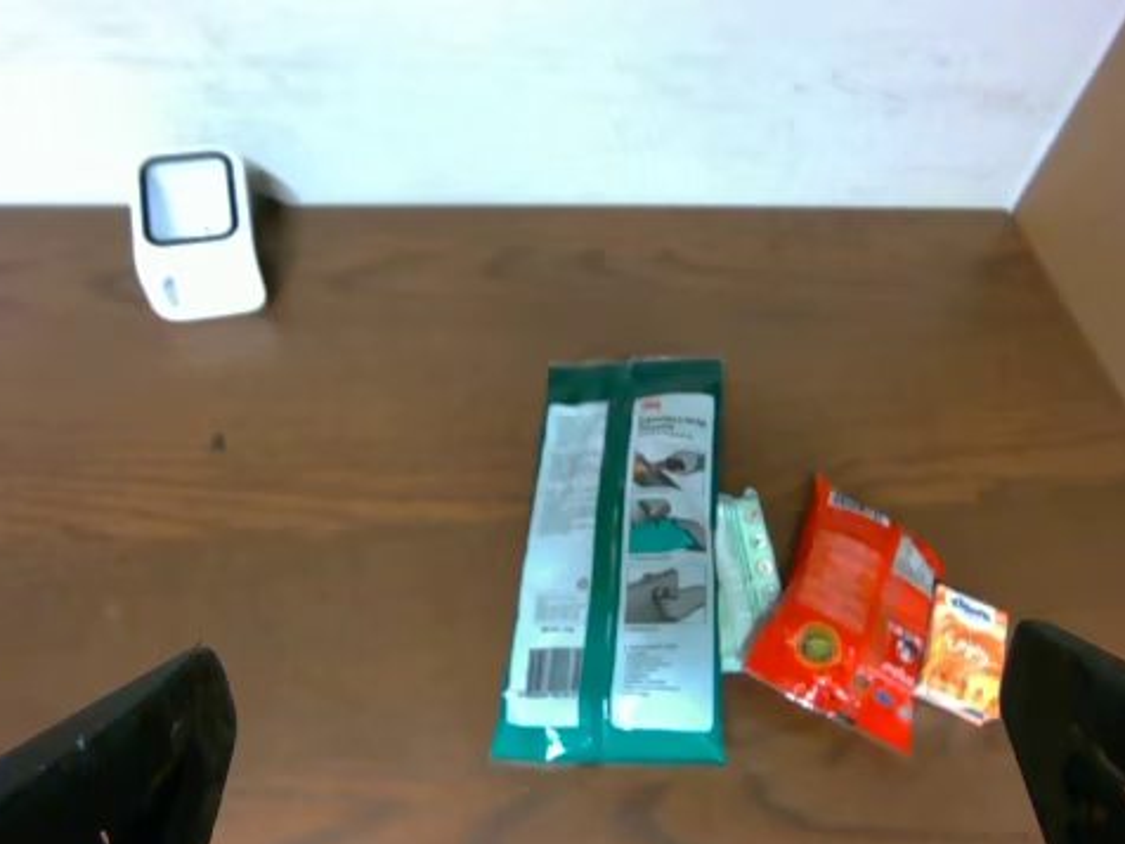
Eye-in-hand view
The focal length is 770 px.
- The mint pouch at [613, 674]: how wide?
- 127 mm
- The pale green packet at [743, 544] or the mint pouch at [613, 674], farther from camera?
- The pale green packet
